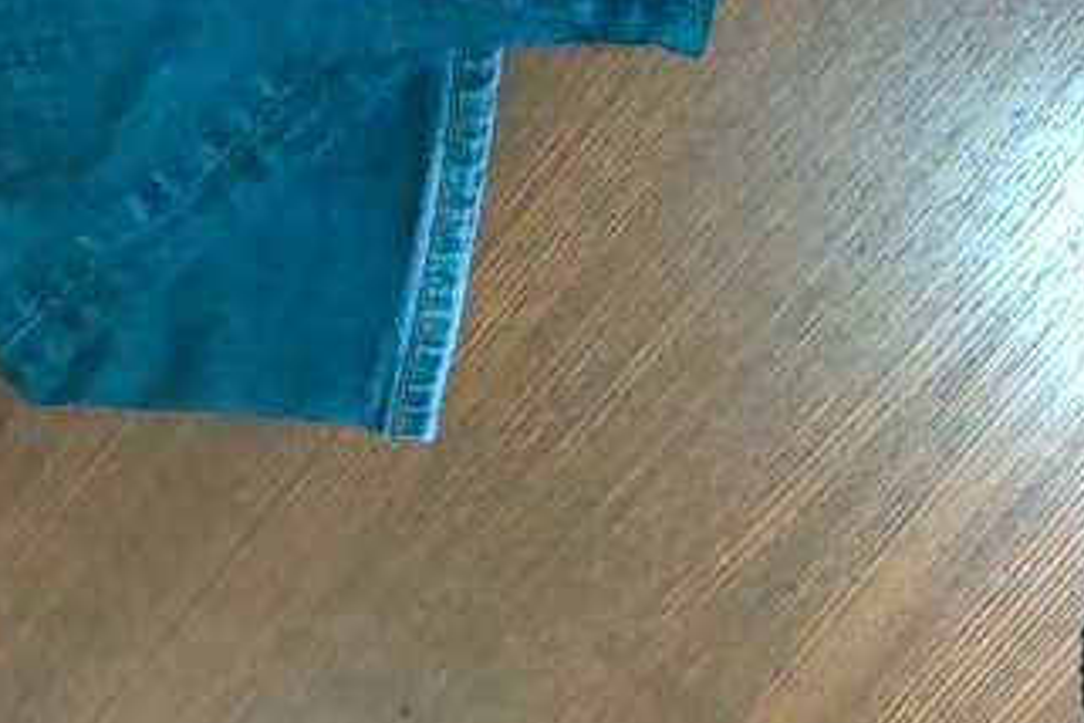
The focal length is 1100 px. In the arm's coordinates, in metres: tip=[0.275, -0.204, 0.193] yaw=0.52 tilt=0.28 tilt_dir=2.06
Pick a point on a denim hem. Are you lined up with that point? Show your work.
Denim hem: at (437, 298)
Going straight down, the gripper lands at: (487, 264)
Gap right in the image: about -0.013 m
Gap up in the image: about -0.007 m
Image right, in the arm's axes = (cos(yaw), sin(yaw)) = (cos(0.52), sin(0.52)) = (0.868, 0.497)
Image up, in the arm's axes = (-sin(yaw), cos(yaw)) = (-0.497, 0.868)
Move = gap right * image right + gap up * image up = -0.013 * (0.868, 0.497) + (-0.007) * (-0.497, 0.868) = (-0.008, -0.013) m
Target = tip + move = (0.275, -0.204) + (-0.008, -0.013) = (0.267, -0.217) m
Distance to move = sqrt((-0.008)^2 + (-0.013)^2) = 0.015 m
Lined up (within 0.02 m)? 0.015 < 0.02, so yes
